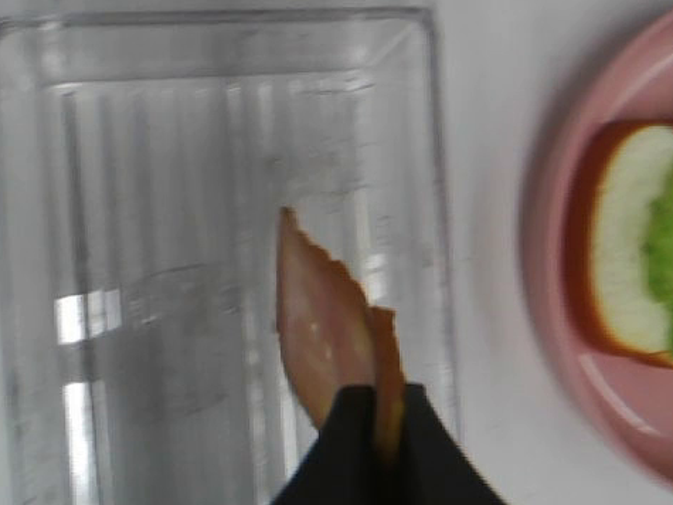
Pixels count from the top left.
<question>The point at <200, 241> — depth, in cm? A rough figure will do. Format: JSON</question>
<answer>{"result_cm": 26}</answer>
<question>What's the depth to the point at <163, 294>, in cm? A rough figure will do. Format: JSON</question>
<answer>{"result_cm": 25}</answer>
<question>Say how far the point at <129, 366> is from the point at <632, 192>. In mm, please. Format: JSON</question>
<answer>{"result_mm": 200}</answer>
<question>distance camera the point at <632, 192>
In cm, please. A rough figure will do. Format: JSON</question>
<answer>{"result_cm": 27}</answer>
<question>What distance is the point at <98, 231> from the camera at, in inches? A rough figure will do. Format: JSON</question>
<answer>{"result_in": 10}</answer>
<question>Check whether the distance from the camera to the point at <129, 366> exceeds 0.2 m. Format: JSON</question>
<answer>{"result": true}</answer>
